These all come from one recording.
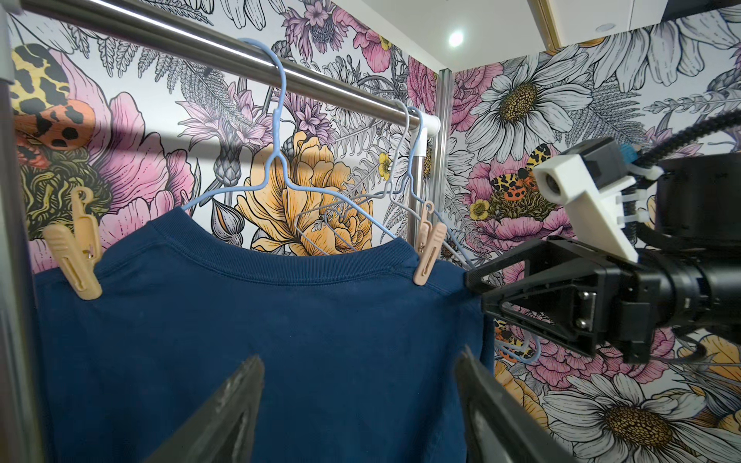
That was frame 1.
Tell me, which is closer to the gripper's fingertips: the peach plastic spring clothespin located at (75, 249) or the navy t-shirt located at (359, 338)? The navy t-shirt
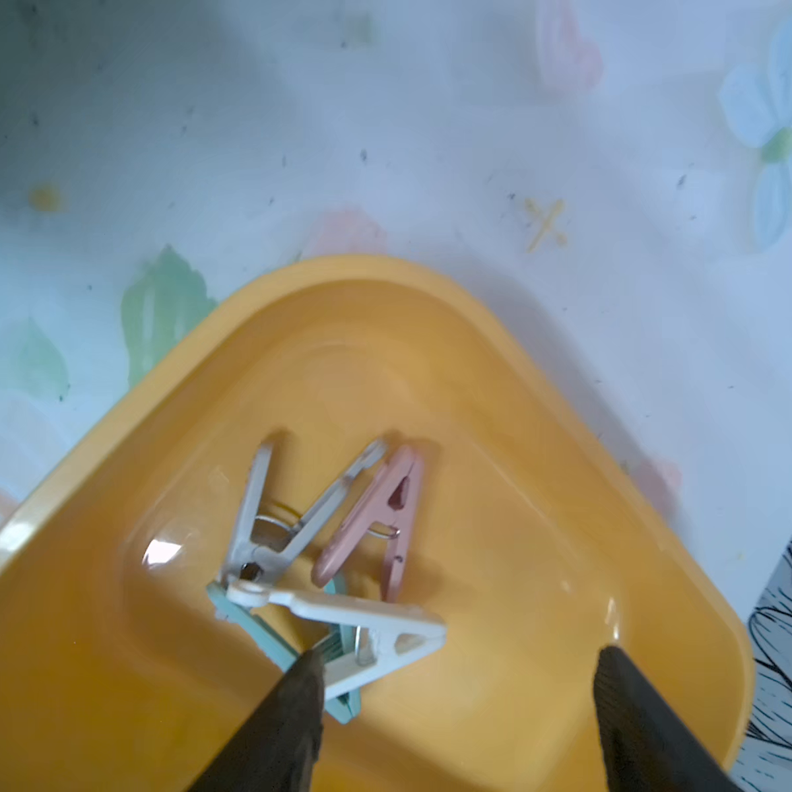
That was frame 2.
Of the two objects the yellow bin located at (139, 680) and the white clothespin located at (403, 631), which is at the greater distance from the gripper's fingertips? The yellow bin
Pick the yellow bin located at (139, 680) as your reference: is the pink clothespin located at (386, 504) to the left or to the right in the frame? Right
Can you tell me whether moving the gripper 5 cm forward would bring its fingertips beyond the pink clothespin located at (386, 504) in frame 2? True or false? False
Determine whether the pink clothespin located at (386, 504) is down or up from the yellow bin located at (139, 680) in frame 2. Up
